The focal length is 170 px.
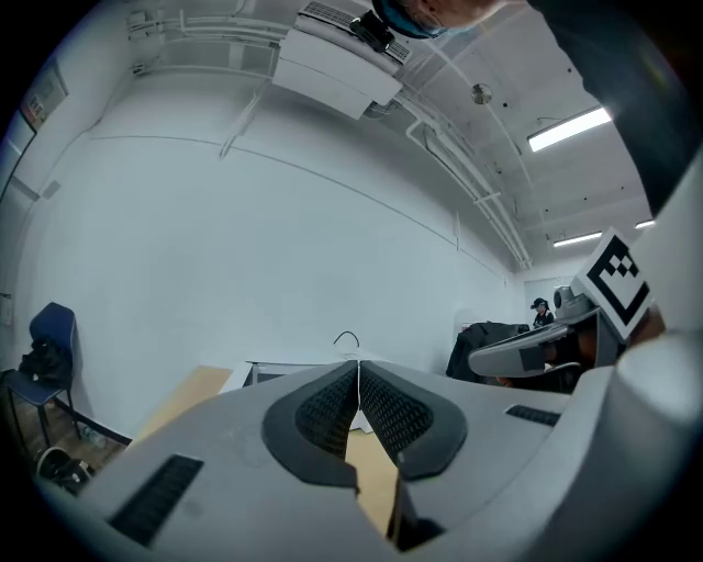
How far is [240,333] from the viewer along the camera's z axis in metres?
0.748

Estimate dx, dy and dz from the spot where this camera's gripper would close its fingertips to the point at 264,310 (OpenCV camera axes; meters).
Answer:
(-0.492, 0.109, 0.717)

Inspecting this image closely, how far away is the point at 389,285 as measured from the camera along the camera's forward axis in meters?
1.287

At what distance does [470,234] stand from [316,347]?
2645 mm

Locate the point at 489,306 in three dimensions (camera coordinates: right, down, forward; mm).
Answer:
(2323, 459, 2365)

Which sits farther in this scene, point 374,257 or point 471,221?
point 471,221

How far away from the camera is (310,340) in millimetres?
938

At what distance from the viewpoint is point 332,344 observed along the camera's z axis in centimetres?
100.5

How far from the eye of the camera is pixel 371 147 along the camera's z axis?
1.386 meters

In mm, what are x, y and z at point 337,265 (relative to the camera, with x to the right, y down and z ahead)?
(-105, -99, 1084)

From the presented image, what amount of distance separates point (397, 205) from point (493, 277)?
2630 millimetres

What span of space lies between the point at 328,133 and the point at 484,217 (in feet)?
10.552

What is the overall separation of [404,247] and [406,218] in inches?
12.09

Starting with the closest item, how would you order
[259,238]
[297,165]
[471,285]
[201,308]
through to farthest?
1. [201,308]
2. [259,238]
3. [297,165]
4. [471,285]

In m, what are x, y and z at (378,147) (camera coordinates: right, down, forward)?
(0.254, -1.365, 1.430)

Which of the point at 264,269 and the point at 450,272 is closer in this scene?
the point at 264,269

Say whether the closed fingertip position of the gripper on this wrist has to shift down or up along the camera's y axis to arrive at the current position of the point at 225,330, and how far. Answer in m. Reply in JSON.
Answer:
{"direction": "down", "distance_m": 0.209}

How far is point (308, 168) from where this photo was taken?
1.045 m

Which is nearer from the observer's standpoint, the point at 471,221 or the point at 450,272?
the point at 450,272

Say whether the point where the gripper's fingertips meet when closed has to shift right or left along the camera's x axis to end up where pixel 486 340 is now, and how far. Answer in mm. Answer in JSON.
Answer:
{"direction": "right", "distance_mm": 727}

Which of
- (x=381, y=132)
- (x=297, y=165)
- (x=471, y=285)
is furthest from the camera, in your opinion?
(x=471, y=285)

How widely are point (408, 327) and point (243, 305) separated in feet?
4.000

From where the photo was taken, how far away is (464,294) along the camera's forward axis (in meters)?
1.913

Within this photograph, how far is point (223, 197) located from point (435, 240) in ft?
6.219

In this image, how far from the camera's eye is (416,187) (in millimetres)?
1644

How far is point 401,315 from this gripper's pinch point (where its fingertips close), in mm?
1290

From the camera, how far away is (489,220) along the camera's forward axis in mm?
2064
